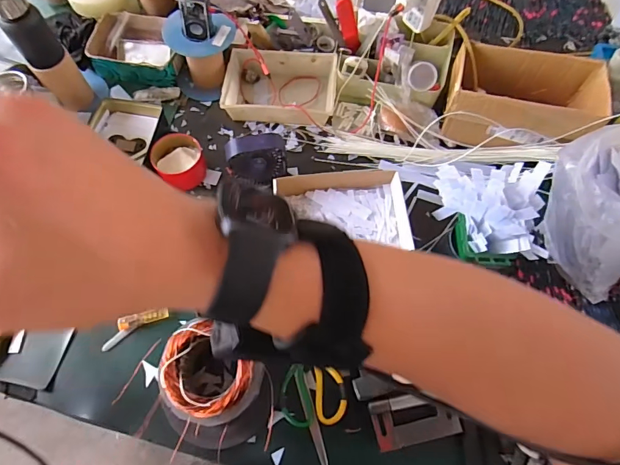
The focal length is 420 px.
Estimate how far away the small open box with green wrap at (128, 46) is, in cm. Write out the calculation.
Edge pixels: (88, 58), (181, 58)
Real size ≈ 22.5 cm
Size in pixels = 181 - 88 = 93 px
Depth = focal length * real size / size in pixels = 420 * 22.5 / 93 = 101.6 cm
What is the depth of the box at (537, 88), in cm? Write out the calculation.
Edge pixels: (447, 92), (612, 113)
Real size ≈ 34.3 cm
Size in pixels = sqrt((612 - 447)^2 + (113 - 92)^2) = 166 px
Depth = focal length * real size / size in pixels = 420 * 34.3 / 166 = 86.8 cm
